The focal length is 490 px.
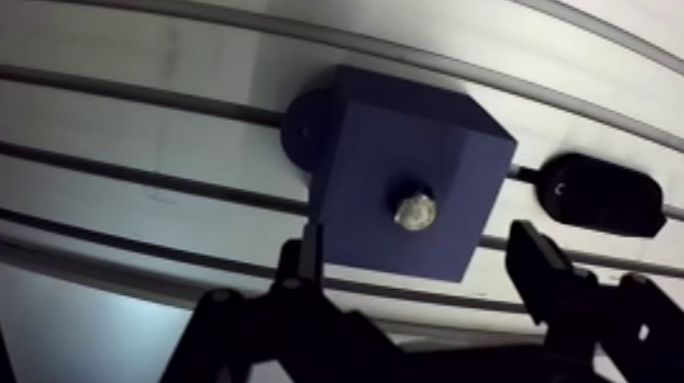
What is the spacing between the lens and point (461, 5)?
23.6 centimetres

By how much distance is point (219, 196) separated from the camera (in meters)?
0.280

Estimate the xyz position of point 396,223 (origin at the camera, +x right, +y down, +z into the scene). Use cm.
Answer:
(2.4, 1.4, 20.9)

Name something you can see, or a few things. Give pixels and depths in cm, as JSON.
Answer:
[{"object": "blue block", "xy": [396, 153], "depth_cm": 19.5}]

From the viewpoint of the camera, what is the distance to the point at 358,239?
8.35 inches

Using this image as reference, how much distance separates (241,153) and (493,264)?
17.7cm

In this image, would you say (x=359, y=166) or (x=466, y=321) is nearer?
(x=359, y=166)

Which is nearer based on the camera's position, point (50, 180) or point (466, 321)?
point (50, 180)

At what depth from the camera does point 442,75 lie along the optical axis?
253mm

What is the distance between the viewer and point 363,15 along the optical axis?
0.236 m

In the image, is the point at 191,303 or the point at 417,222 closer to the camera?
the point at 417,222

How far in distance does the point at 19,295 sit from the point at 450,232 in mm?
292

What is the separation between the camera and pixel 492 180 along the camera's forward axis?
8.04 inches

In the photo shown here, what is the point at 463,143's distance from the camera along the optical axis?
19.6 centimetres

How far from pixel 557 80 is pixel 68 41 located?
27.6 centimetres

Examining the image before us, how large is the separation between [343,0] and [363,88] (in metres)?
0.055

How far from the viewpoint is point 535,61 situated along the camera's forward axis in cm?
25.2

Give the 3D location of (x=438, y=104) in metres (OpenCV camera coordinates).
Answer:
(0.044, -0.039, 0.217)
